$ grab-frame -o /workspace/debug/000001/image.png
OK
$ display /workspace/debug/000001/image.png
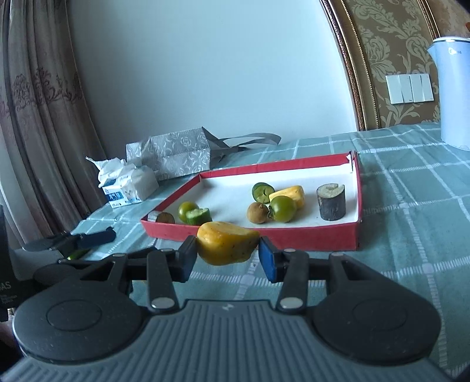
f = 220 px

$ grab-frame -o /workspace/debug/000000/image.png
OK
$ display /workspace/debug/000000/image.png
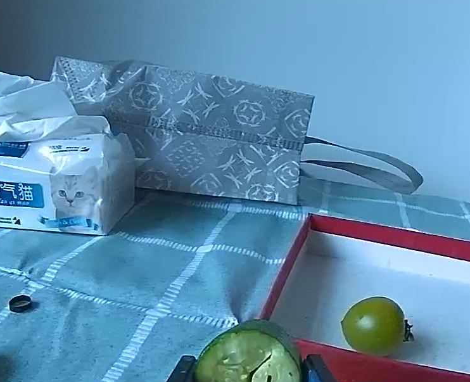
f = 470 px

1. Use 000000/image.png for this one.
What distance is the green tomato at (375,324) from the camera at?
0.239 m.
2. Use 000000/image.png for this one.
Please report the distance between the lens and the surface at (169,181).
0.481 m.
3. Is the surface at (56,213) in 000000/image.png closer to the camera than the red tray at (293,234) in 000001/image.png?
No.
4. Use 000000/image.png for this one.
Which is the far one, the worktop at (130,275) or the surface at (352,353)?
The worktop at (130,275).
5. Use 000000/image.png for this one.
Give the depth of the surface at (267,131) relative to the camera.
0.487 m.
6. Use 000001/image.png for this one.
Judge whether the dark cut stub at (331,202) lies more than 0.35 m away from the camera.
No.
